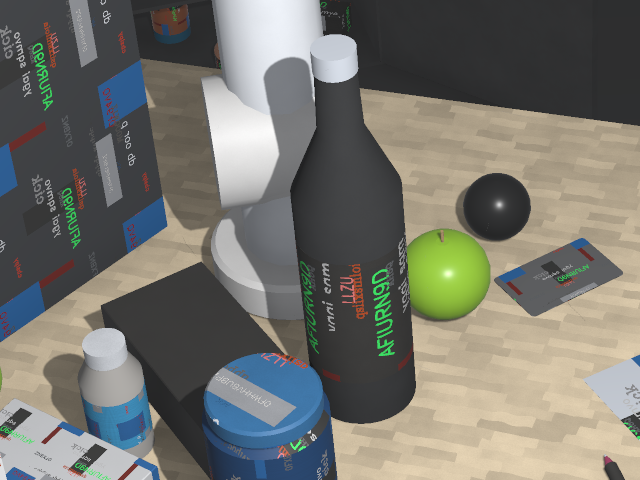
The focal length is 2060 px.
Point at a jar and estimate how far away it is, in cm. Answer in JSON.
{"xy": [268, 421], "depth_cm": 130.2}
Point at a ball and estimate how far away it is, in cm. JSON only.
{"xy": [496, 206], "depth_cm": 159.2}
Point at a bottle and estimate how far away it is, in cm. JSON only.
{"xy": [115, 393], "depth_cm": 142.7}
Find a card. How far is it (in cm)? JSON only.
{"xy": [558, 277], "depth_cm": 158.7}
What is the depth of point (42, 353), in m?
1.568
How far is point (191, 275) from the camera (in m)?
1.548
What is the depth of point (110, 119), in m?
1.572
